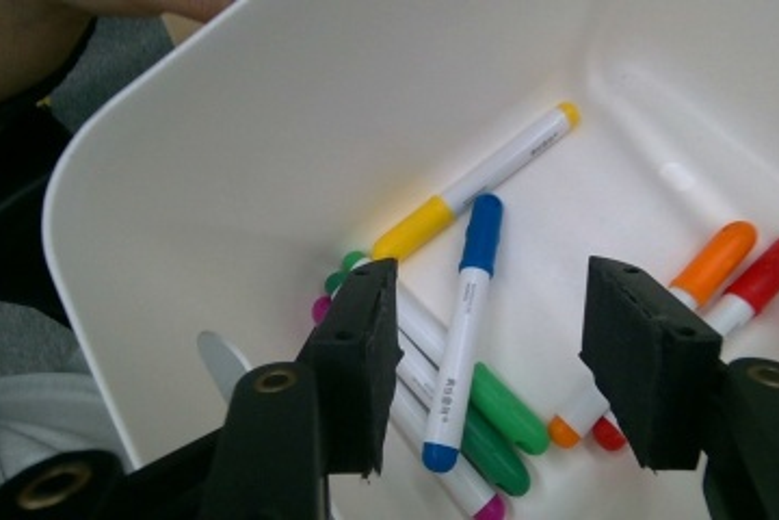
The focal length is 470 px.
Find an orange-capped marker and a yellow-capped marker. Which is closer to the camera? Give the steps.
Orange-capped marker: pixel (687, 284), depth ≈ 21.8 cm
Yellow-capped marker: pixel (470, 189), depth ≈ 24.8 cm
Depths: 21.8 < 24.8
Closer to the camera: orange-capped marker
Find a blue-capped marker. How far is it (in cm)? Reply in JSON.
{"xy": [466, 321], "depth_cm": 22.4}
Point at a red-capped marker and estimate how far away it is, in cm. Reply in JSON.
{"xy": [751, 287], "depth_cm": 21.6}
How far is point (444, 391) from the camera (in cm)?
21.5
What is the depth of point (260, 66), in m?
0.153
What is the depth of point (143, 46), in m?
1.180
